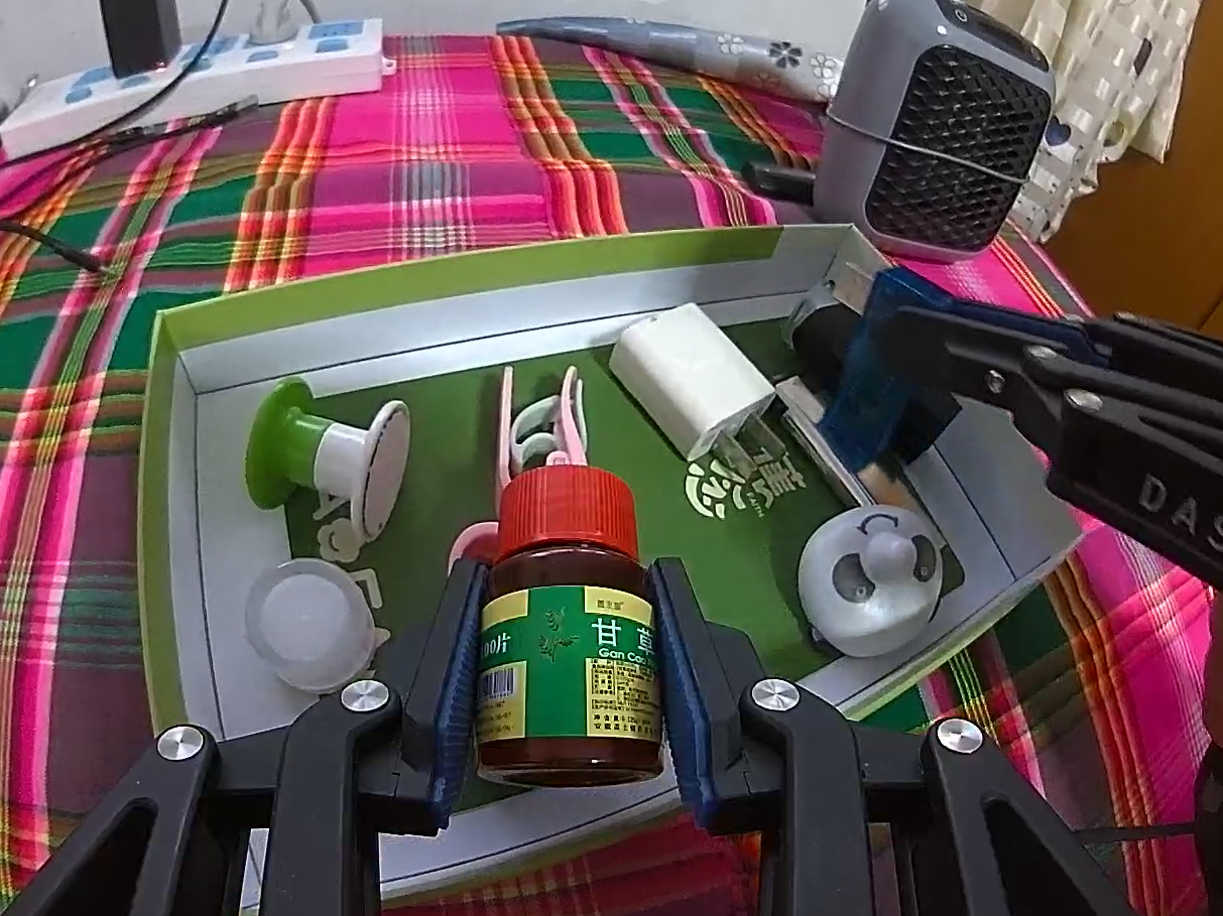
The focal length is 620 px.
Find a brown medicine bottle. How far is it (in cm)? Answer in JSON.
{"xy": [566, 689], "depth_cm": 8.6}
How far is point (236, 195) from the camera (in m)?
0.23
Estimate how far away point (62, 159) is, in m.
0.25
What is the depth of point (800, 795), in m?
0.06
